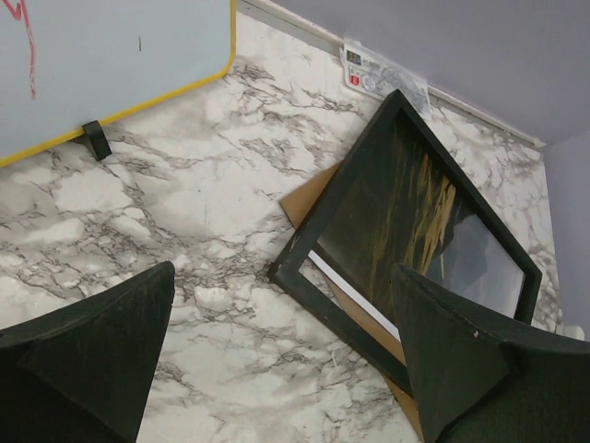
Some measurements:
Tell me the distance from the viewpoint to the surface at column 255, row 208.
39.8 cm
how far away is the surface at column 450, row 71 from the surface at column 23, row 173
59.3 cm
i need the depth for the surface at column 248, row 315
37.3 cm
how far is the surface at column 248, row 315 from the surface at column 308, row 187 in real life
16.5 cm
